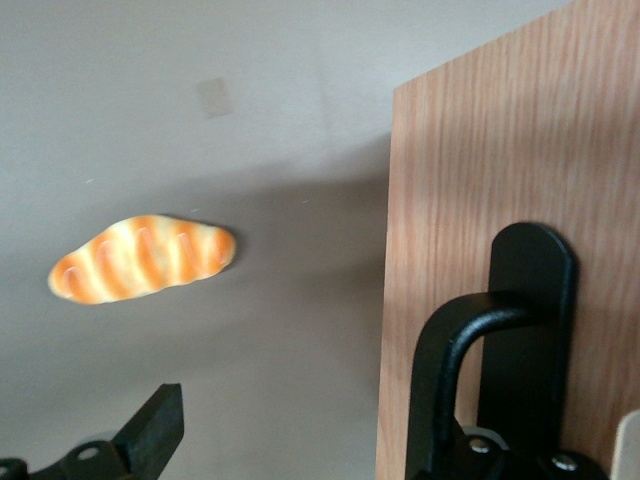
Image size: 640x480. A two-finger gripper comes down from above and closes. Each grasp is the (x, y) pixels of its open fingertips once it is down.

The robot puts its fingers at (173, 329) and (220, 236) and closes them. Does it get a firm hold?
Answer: No

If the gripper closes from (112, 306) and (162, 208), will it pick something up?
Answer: Yes

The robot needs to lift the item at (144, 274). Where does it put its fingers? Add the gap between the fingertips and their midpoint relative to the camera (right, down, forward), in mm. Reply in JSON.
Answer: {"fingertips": [[133, 202], [161, 299]], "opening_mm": 82, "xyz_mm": [-143, 5, 316]}

